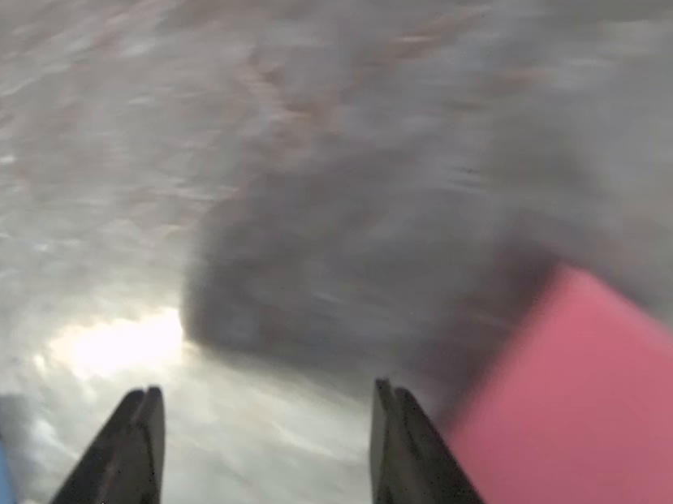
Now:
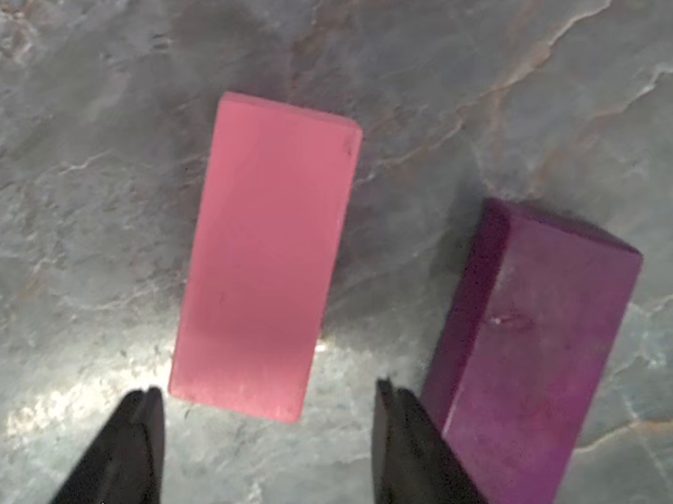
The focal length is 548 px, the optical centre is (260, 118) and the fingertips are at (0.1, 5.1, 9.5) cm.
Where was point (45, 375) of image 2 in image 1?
[246, 502]
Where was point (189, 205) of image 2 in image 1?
[457, 369]
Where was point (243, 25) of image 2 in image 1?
[573, 176]
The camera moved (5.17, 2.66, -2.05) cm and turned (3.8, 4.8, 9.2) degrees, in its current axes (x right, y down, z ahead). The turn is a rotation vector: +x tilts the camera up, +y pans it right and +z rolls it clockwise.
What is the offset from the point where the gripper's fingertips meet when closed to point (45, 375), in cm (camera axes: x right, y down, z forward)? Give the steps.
Same point in image 1: (246, 502)
Lens distortion: small
Corrected for the turn = (246, 502) rotated by (-3.8, -4.8, -9.2) degrees = (266, 560)
Parallax in x = 266 - 45 = 221 px
Pixels from centre = 266 - 260 = 6 px
Depth = (focal length * move right - pixels from centre * move ahead) / parallax = (548 * 5.17 - 6 * (-2.05)) / 221 = (2833.16 - (-12.3)) / 221 = 2845.46 / 221 = 12.9 cm
Right of the camera: about -5.1 cm
Down from the camera: about 5.7 cm
From the fingertips = (right, down, depth) - fingertips = (-5.1, 5.7, 12.9) - (0.1, 5.1, 9.5) = (-5.2, 0.6, 3.4) cm
Between the fingers? no
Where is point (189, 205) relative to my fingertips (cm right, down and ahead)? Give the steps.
Same point in image 1: (457, 369)
Lens distortion: small
Corrected for the turn = (457, 369) rotated by (-3.8, -4.8, -9.2) degrees = (452, 374)
Parallax in x = 452 - 189 = 263 px
Pixels from centre = 452 - 260 = 192 px
Depth = (focal length * move right - pixels from centre * move ahead) / parallax = (548 * 5.17 - 192 * (-2.05)) / 263 = (2833.16 - (-393.6)) / 263 = 3226.76 / 263 = 12.3 cm
Right of the camera = (x - centre x) * depth / focal length = (189 - 260) * 12.3 / 548 = -1.6 cm
Down from the camera = (y - centre y) * depth / focal length = (205 - 118) * 12.3 / 548 = 2.0 cm
From the fingertips = (right, down, depth) - fingertips = (-1.6, 2.0, 12.3) - (0.1, 5.1, 9.5) = (-1.7, -3.1, 2.8) cm
Between the fingers? no
